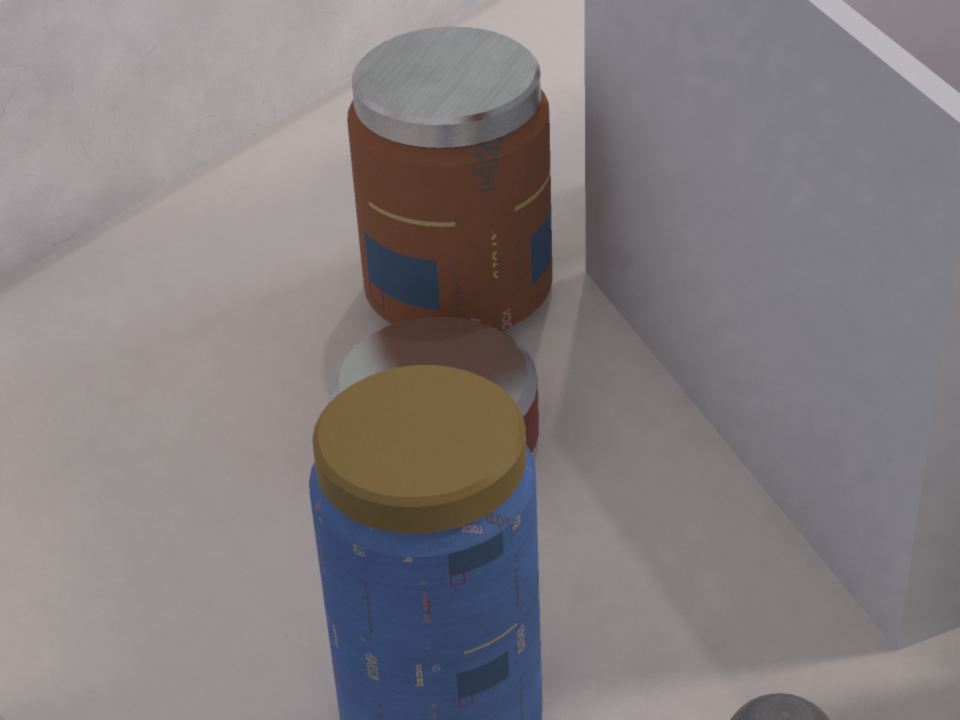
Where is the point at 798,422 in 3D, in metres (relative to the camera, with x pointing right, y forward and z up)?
(0.120, 0.693, -0.024)

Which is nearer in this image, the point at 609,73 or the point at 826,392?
the point at 826,392

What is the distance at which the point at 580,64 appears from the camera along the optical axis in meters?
1.01

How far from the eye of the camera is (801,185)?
638mm

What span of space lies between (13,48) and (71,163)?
2.82 inches

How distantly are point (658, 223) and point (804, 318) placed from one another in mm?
116

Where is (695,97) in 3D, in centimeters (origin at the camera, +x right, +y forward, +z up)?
(8.2, 69.7, 9.9)

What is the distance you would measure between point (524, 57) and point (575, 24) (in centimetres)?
26.7

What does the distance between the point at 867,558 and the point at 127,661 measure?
0.902 feet

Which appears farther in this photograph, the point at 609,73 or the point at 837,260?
the point at 609,73

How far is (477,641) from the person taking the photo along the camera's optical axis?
58.0cm

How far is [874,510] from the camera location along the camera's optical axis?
2.151 feet

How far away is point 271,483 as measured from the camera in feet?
2.47

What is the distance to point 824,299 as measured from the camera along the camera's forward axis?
2.119 feet

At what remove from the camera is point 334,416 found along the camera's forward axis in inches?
22.53

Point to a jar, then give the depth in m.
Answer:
(452, 177), 0.760 m

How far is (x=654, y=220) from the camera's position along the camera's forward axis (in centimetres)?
76.6

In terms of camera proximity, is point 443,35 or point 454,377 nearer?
point 454,377
